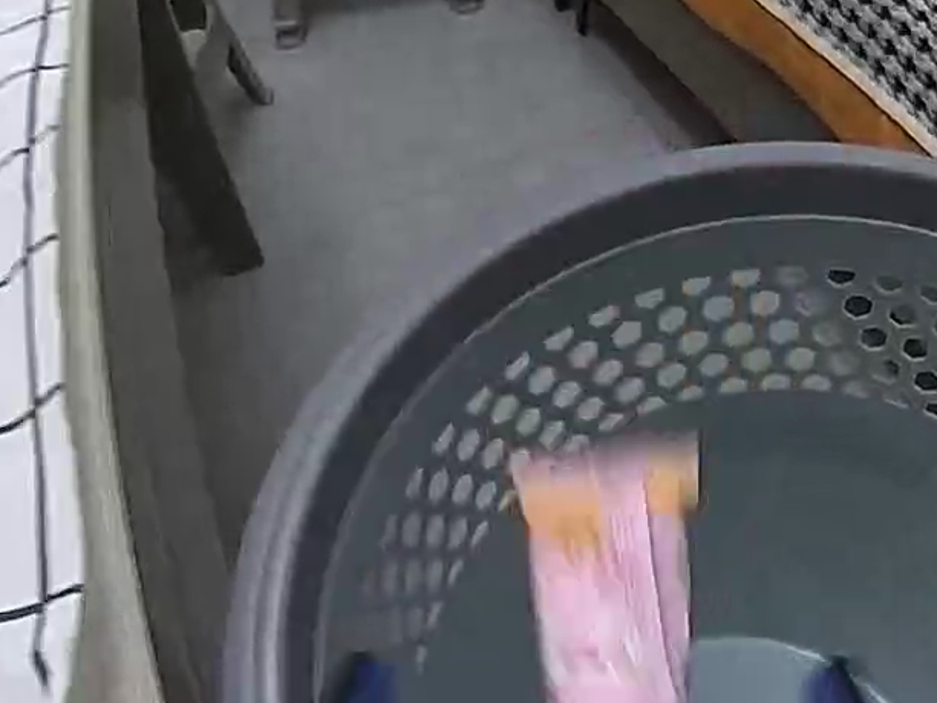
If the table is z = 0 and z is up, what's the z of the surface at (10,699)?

0.0cm

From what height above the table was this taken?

13.7cm

